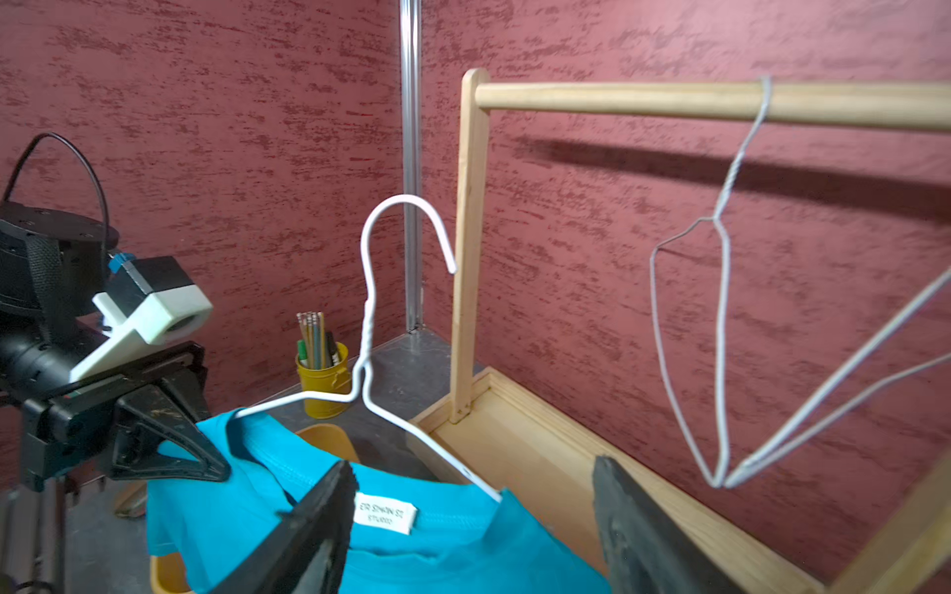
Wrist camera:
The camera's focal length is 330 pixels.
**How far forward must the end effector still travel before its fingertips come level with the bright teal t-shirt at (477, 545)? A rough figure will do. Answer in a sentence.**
In the gripper's forward direction, the gap from the tips to the bright teal t-shirt at (477, 545) measures 4 centimetres.

